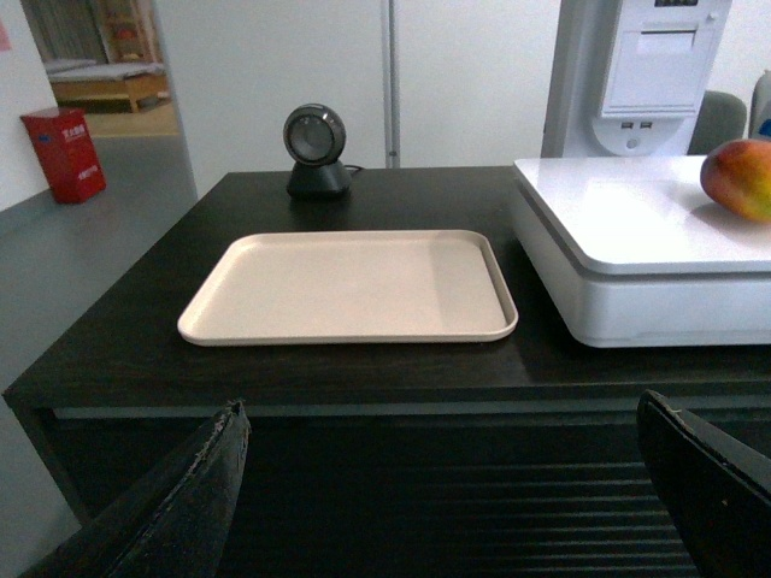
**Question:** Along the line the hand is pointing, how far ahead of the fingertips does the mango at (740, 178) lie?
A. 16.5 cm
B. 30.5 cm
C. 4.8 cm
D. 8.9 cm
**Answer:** B. 30.5 cm

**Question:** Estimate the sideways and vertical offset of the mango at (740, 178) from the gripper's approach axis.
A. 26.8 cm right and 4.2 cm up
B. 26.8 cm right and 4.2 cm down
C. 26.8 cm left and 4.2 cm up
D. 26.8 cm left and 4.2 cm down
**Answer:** B. 26.8 cm right and 4.2 cm down

